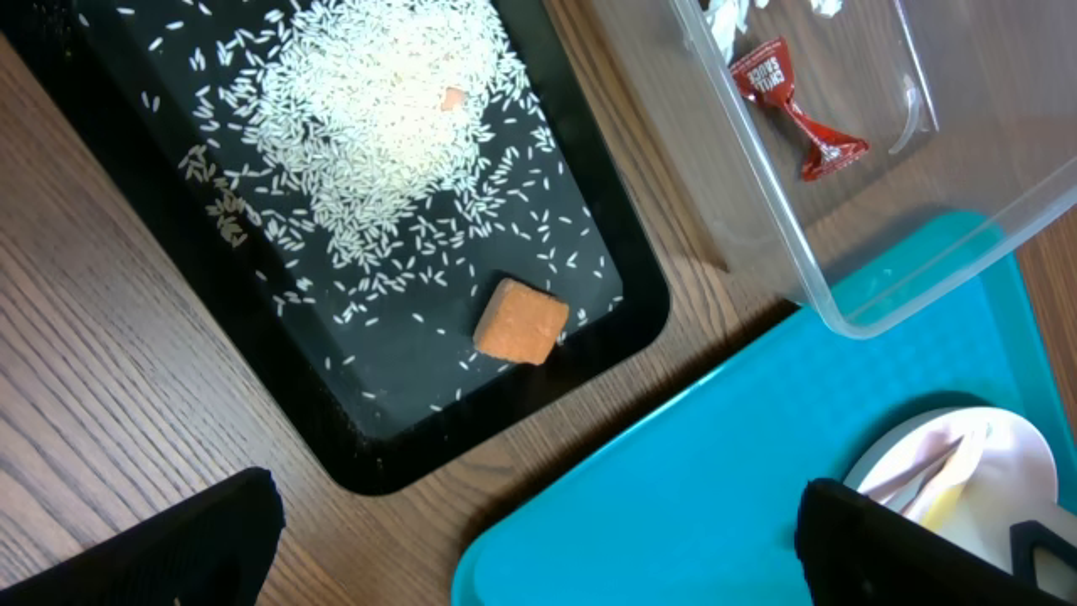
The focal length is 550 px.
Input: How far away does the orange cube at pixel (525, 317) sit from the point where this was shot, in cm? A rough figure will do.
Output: 27 centimetres
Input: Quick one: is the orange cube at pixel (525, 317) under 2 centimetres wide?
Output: no
